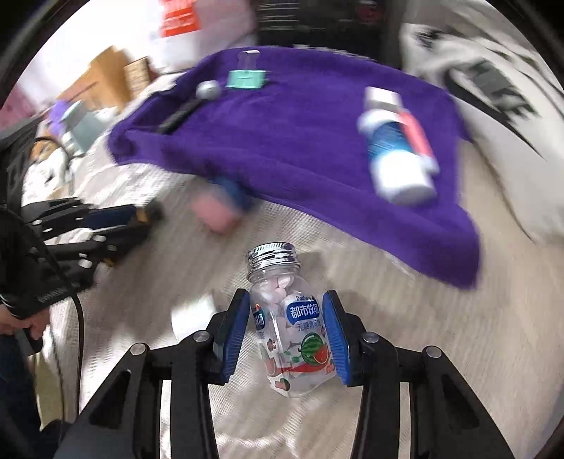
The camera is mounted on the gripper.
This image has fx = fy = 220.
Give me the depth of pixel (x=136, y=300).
That's 5.5 inches.
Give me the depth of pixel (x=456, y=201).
That's 4.2 inches.
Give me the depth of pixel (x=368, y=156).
That's 6.4 inches.
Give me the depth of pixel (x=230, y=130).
That's 7.4 inches.
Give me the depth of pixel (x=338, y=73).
That's 8.0 inches.
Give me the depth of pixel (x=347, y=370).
That's 2.5 inches.
